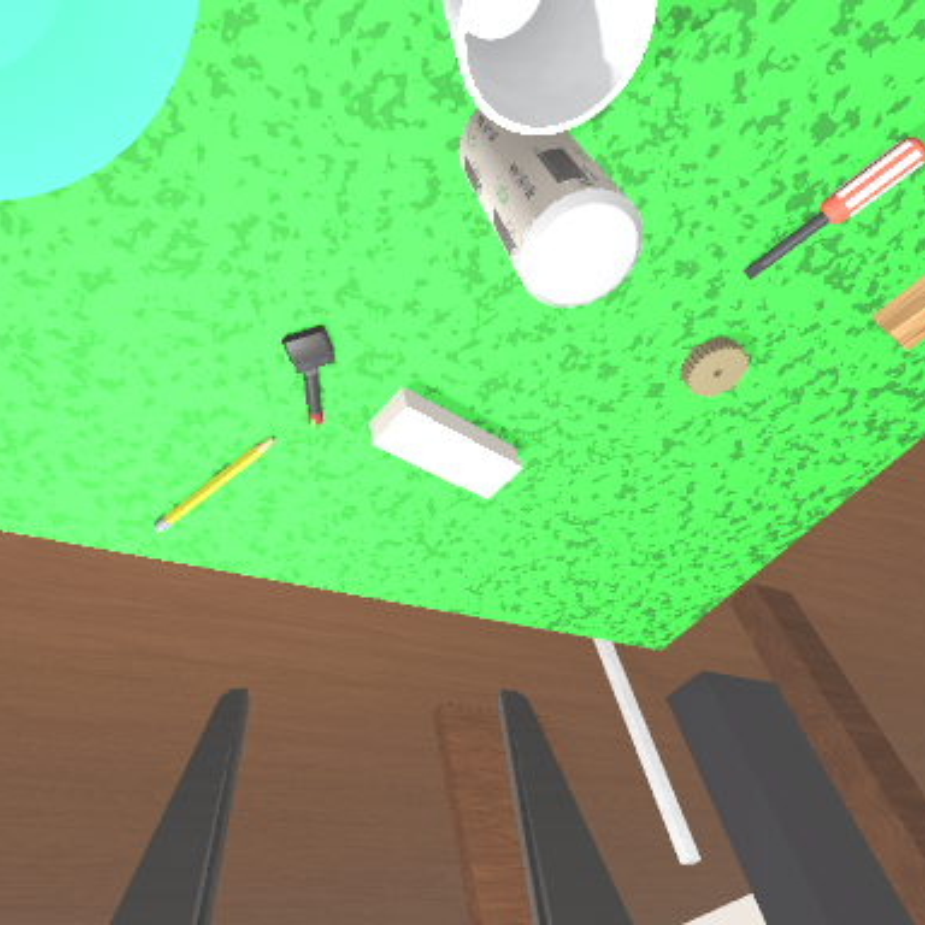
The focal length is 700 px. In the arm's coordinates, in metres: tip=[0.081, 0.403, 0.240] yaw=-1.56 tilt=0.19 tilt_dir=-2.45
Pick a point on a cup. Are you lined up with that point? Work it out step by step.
Cup: at (548, 56)
Going straight down, the gripper lands at: (302, 93)
Error right in the image ≈ 0.112 m
Error up in the image ≈ 0.025 m
Image right, in the arm's axes = (cos(yaw), sin(yaw)) = (cos(-1.56), sin(-1.56)) = (0.011, -1.000)
Image up, in the arm's axes = (-sin(yaw), cos(yaw)) = (1.000, 0.011)
Move = error right · image right + error up · image up = 0.112 · (0.011, -1.000) + 0.025 · (1.000, 0.011) = (0.026, -0.112) m
Target = tip + move = (0.081, 0.403) + (0.026, -0.112) = (0.107, 0.291) m
Length of the move = √(0.026² + (-0.112)²) = 0.115 m
Lined up (within 0.02 m)? 0.115 ≥ 0.02, so no
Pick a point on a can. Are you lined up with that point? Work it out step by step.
Can: at (552, 210)
Going straight down, the gripper lands at: (302, 93)
Error right in the image ≈ 0.094 m
Error up in the image ≈ -0.008 m
Image right, in the arm's axes = (cos(yaw), sin(yaw)) = (cos(-1.56), sin(-1.56)) = (0.011, -1.000)
Image up, in the arm's axes = (-sin(yaw), cos(yaw)) = (1.000, 0.011)
Move = error right · image right + error up · image up = 0.094 · (0.011, -1.000) + (-0.008) · (1.000, 0.011) = (-0.007, -0.094) m
Target = tip + move = (0.081, 0.403) + (-0.007, -0.094) = (0.074, 0.309) m
Length of the move = √((-0.007)² + (-0.094)²) = 0.094 m
Lined up (within 0.02 m)? 0.094 ≥ 0.02, so no
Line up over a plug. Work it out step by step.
Plug: at (309, 348)
Going straight down, the gripper lands at: (302, 93)
Error right in the image ≈ -0.005 m
Error up in the image ≈ -0.149 m
Image right, in the arm's axes = (cos(yaw), sin(yaw)) = (cos(-1.56), sin(-1.56)) = (0.011, -1.000)
Image up, in the arm's axes = (-sin(yaw), cos(yaw)) = (1.000, 0.011)
Move = error right · image right + error up · image up = -0.005 · (0.011, -1.000) + (-0.149) · (1.000, 0.011) = (-0.149, 0.003) m
Target = tip + move = (0.081, 0.403) + (-0.149, 0.003) = (-0.068, 0.406) m
Length of the move = √((-0.149)² + 0.003²) = 0.149 m
Lined up already (within 0.02 m)? 0.149 ≥ 0.02, so no
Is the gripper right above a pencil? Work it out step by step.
Pencil: at (213, 485)
Going straight down, the gripper lands at: (302, 93)
Error right in the image ≈ -0.084 m
Error up in the image ≈ -0.267 m
Image right, in the arm's axes = (cos(yaw), sin(yaw)) = (cos(-1.56), sin(-1.56)) = (0.011, -1.000)
Image up, in the arm's axes = (-sin(yaw), cos(yaw)) = (1.000, 0.011)
Move = error right · image right + error up · image up = -0.084 · (0.011, -1.000) + (-0.267) · (1.000, 0.011) = (-0.268, 0.081) m
Target = tip + move = (0.081, 0.403) + (-0.268, 0.081) = (-0.187, 0.484) m
Length of the move = √((-0.268)² + 0.081²) = 0.280 m
Lined up (within 0.02 m)? 0.280 ≥ 0.02, so no
